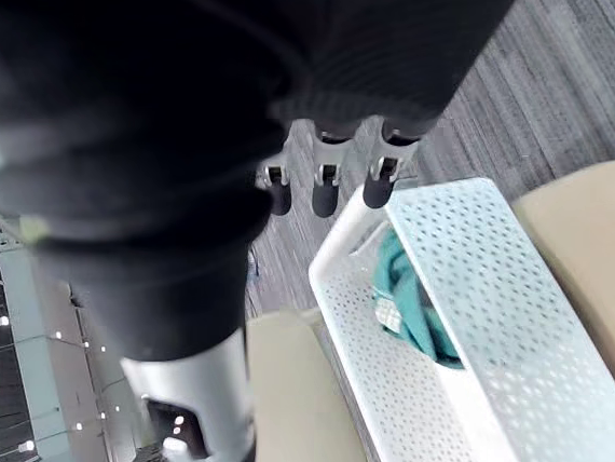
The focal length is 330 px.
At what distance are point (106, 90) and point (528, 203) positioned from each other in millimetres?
343

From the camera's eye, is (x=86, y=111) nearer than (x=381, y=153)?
Yes

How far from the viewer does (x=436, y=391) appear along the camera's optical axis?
47.1 centimetres

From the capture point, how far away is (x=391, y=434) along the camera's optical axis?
1.465 ft

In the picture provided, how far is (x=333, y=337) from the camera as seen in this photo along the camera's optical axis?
18.88 inches

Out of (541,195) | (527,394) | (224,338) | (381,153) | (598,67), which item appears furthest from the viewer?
(598,67)

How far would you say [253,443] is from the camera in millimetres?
84

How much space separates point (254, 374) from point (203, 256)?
18.96 inches

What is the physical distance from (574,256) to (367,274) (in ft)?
0.900

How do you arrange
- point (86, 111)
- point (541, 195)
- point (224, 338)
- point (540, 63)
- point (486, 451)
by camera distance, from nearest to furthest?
point (86, 111) < point (224, 338) < point (541, 195) < point (486, 451) < point (540, 63)

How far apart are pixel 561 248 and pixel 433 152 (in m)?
0.705

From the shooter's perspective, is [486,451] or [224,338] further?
[486,451]

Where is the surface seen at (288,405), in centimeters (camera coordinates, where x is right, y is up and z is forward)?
(-2.8, -26.0, 47.3)

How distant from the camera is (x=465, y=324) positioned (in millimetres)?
255

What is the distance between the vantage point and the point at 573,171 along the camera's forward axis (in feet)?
2.051

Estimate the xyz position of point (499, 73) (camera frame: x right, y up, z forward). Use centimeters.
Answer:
(40.5, 33.1, 72.0)

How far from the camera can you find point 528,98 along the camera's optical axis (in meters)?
0.677

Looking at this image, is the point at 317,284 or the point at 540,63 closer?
the point at 317,284

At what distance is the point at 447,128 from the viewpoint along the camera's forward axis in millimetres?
869

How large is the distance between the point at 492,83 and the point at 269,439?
32.34 inches

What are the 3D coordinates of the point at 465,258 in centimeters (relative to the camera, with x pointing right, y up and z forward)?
(13.5, -2.4, 28.1)

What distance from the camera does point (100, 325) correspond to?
0.059 metres

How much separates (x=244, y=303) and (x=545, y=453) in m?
0.281
